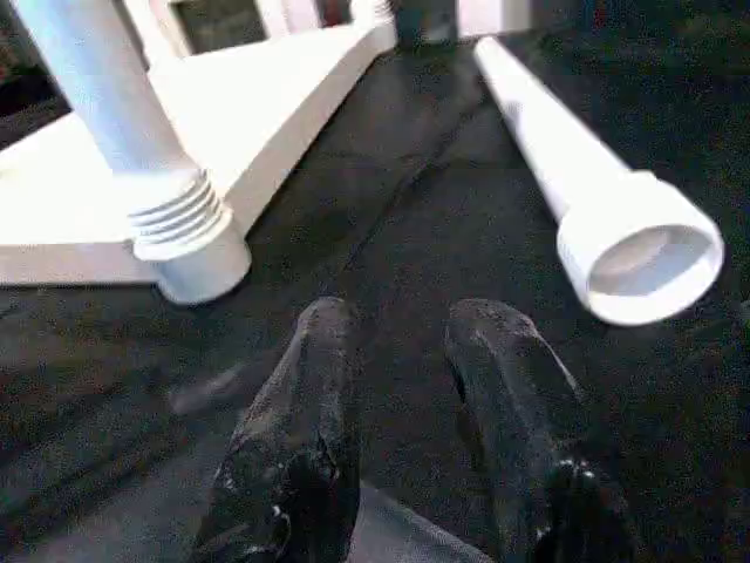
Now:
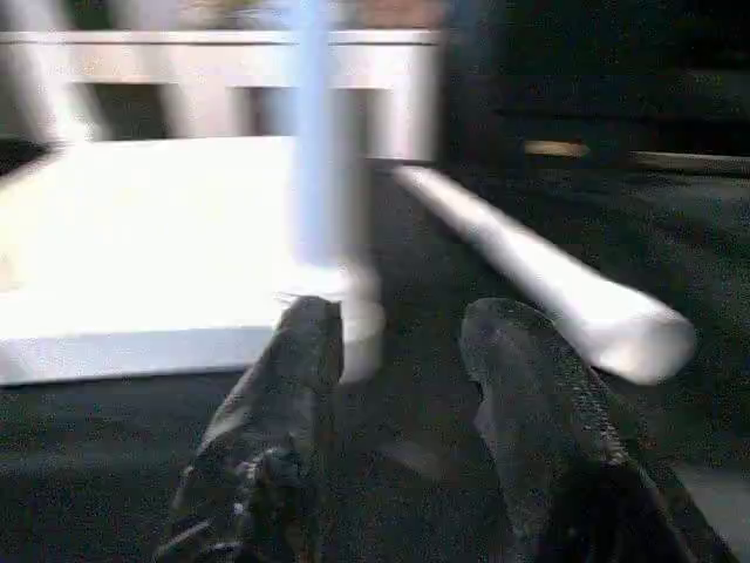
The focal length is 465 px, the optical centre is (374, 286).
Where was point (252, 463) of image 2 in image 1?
on the gripper
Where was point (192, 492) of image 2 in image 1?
on the gripper
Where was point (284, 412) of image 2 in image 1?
on the gripper
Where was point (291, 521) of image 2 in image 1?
on the gripper
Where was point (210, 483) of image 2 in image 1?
on the gripper
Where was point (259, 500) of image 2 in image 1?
on the gripper
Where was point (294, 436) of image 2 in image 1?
on the gripper
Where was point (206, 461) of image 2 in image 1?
on the gripper
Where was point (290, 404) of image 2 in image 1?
on the gripper
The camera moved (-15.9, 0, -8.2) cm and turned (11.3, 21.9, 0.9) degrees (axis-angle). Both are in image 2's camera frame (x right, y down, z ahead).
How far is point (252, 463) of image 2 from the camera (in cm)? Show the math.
In image 1: it moves with the camera, so can't triangulate
Estimated depth ≈ 6.2 cm
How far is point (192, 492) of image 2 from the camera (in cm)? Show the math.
In image 1: it moves with the camera, so can't triangulate
Estimated depth ≈ 6.2 cm
